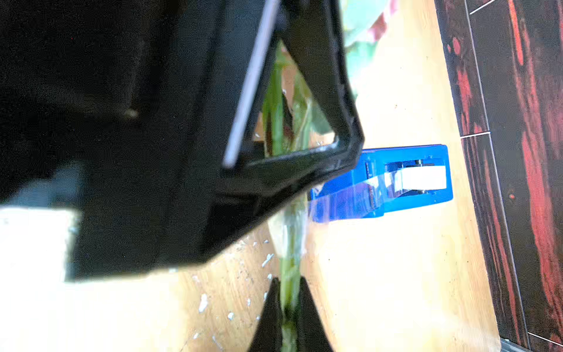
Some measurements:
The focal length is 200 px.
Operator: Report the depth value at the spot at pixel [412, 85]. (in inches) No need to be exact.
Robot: 13
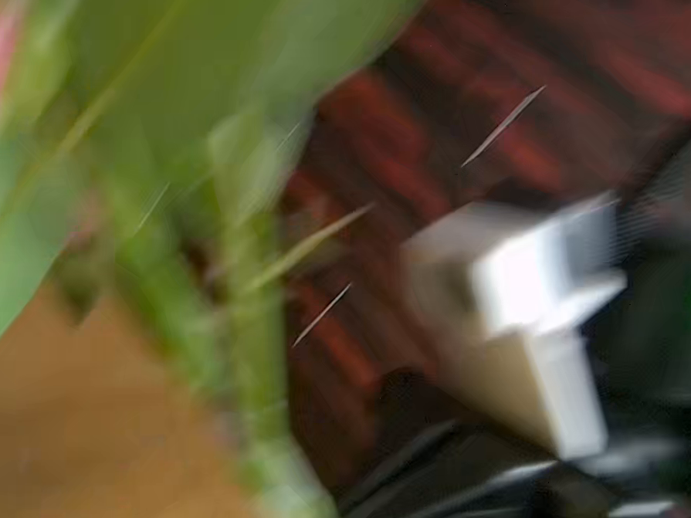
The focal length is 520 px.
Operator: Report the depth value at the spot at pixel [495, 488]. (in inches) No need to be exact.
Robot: 7
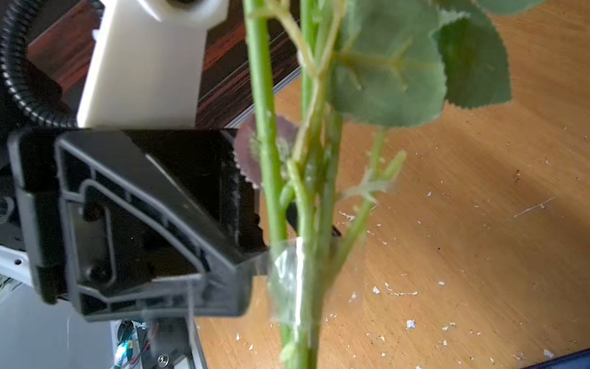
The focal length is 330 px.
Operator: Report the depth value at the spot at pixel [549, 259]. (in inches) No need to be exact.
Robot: 13
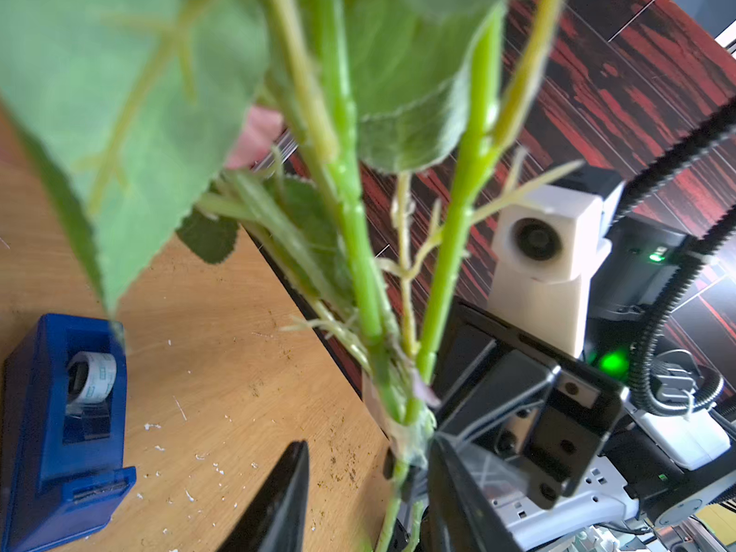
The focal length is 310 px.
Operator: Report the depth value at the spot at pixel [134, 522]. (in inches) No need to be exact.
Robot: 10
